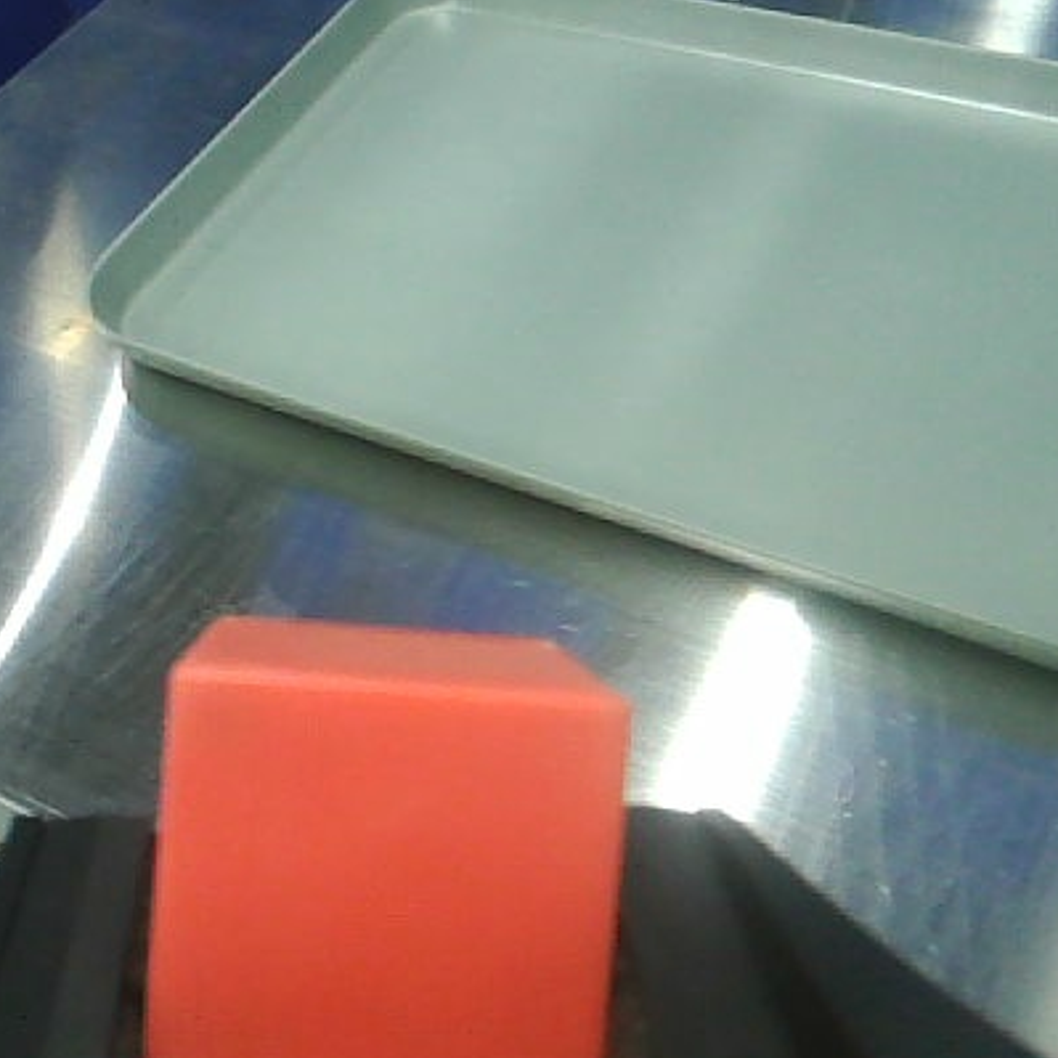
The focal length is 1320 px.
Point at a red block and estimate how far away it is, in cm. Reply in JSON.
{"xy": [393, 820], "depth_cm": 9.3}
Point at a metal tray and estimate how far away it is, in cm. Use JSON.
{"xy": [828, 303], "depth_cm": 39.2}
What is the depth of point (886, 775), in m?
0.304
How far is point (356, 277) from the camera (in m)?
0.425
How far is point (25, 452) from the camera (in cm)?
40.7
